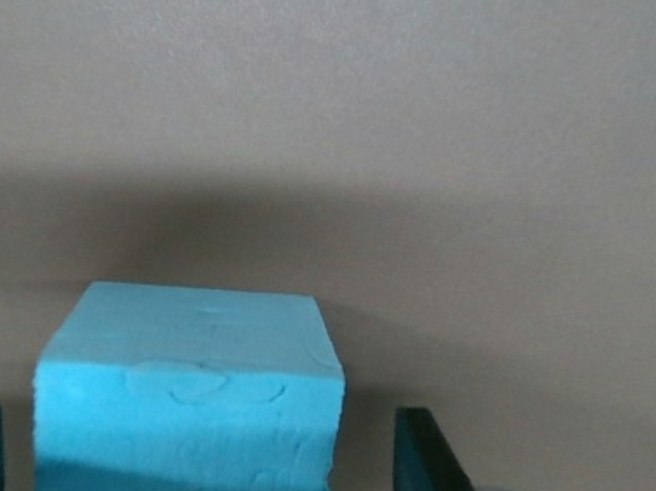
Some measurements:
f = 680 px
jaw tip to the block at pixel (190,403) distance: 3.9 cm
